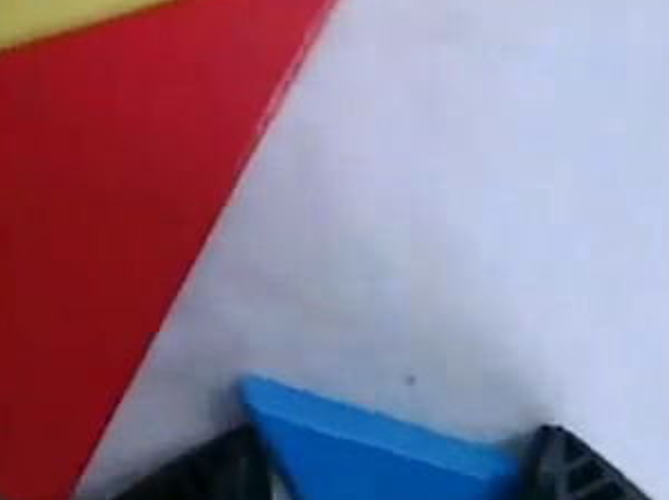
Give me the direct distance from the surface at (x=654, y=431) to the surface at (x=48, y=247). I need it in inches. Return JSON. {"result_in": 3}
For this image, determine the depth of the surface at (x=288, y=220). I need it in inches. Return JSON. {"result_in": 4}
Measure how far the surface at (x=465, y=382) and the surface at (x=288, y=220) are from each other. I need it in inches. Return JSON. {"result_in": 1}
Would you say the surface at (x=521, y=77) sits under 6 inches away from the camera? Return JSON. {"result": true}
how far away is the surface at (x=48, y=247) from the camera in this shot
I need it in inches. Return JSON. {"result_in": 4}
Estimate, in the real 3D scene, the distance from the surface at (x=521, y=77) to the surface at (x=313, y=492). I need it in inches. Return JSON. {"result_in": 2}
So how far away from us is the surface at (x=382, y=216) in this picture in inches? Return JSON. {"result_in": 4}
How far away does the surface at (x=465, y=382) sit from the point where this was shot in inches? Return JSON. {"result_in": 4}
